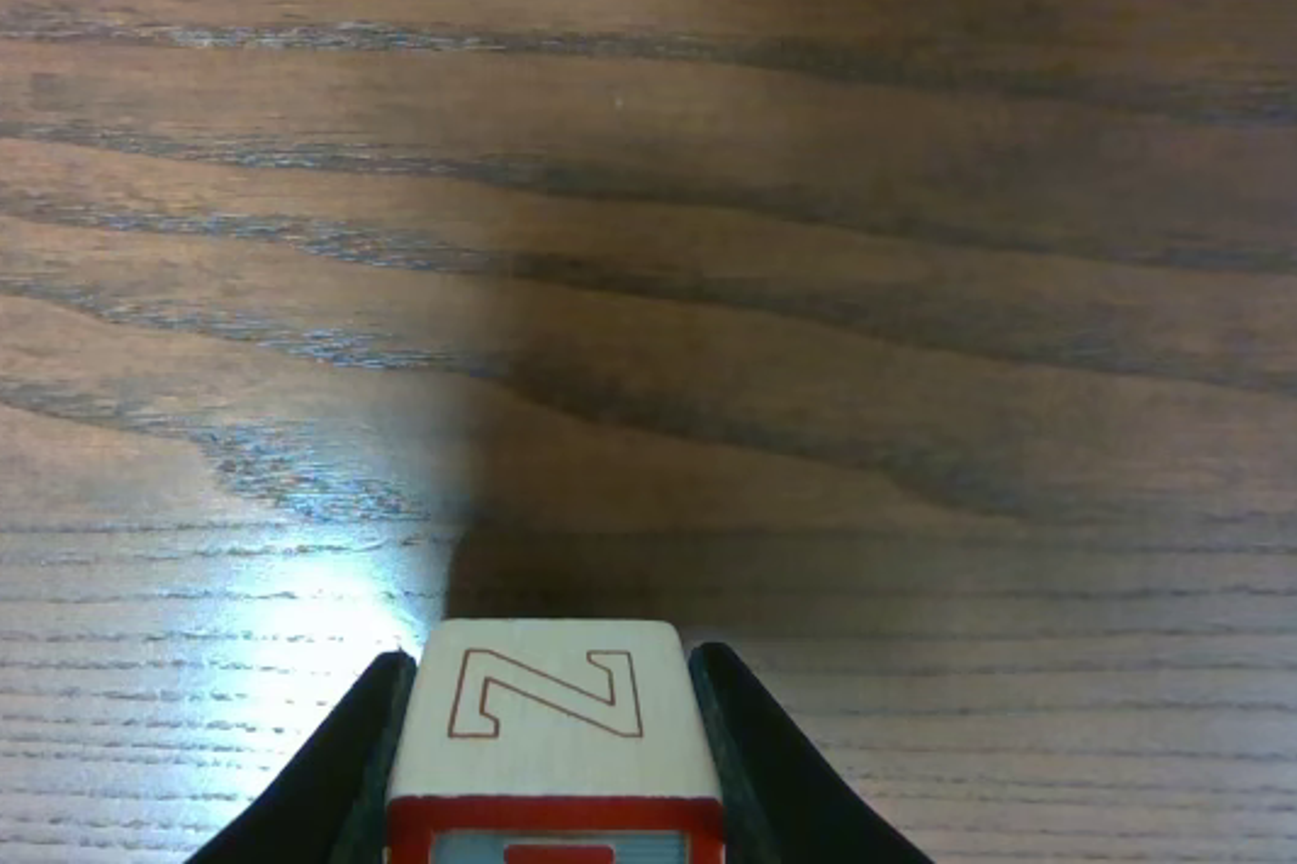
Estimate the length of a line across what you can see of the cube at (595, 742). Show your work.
Real size ≈ 2.9 cm
Edges: (400, 742), (706, 742)
Apparent size = 706 - 400 = 306 px
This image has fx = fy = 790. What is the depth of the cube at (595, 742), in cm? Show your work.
Distance = focal length · real size / apparent size = 790 · 2.9 / 306 = 7.5 cm
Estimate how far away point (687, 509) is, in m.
0.106
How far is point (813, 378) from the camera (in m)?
0.103
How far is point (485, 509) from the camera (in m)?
0.108
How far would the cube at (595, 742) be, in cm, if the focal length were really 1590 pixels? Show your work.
Distance = focal length · real size / apparent size = 1590 · 2.9 / 306 = 15.1 cm
